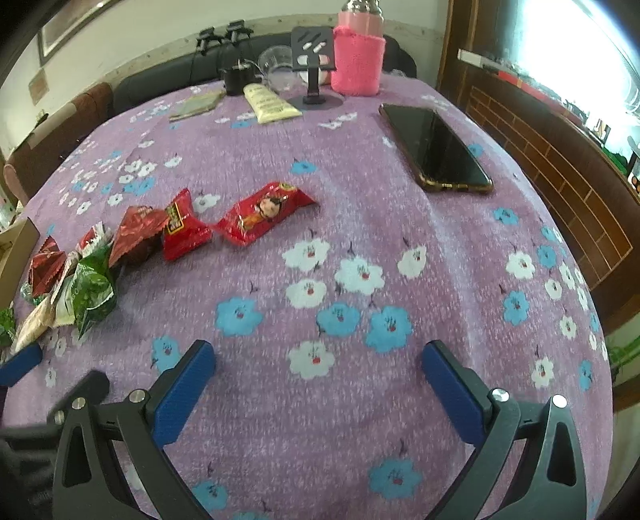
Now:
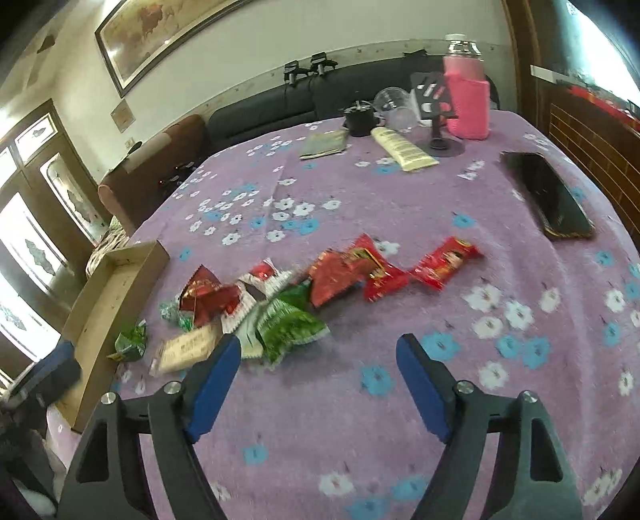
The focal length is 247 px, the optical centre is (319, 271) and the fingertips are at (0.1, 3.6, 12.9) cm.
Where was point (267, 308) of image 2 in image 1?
[73, 275]
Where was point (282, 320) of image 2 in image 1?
[82, 285]
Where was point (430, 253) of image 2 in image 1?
[242, 202]
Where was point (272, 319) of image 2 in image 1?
[76, 284]
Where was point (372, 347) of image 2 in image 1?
[164, 315]
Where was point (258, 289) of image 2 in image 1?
[81, 256]
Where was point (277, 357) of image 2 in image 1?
[83, 327]
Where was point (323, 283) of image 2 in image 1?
[119, 242]
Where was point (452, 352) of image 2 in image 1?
[254, 325]
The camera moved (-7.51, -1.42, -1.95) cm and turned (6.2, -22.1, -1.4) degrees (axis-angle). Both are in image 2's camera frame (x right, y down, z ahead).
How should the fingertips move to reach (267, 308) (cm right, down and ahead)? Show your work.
In image 1: (73, 275)
Lens distortion: too large to triangulate
Depth by eye ≈ 17.5 cm
Right of the camera = (x - centre x) · depth / focal length = (267 - 319) · 17.5 / 247 = -3.7 cm
Down from the camera = (y - centre y) · depth / focal length = (308 - 271) · 17.5 / 247 = 2.6 cm
Offset = (right, down, depth) - fingertips = (-3.7, 2.6, 17.5) - (0.1, 3.6, 12.9) = (-3.8, -1.0, 4.6) cm
Would closing now pinch that exact spot? no
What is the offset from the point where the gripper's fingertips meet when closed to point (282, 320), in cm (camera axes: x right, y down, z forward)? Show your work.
In image 1: (82, 285)
Lens distortion: too large to triangulate
Depth by eye ≈ 16.5 cm
Right of the camera = (x - centre x) · depth / focal length = (282 - 319) · 16.5 / 247 = -2.5 cm
Down from the camera = (y - centre y) · depth / focal length = (320 - 271) · 16.5 / 247 = 3.3 cm
Offset = (right, down, depth) - fingertips = (-2.5, 3.3, 16.5) - (0.1, 3.6, 12.9) = (-2.6, -0.3, 3.6) cm
Would closing now pinch that exact spot? no
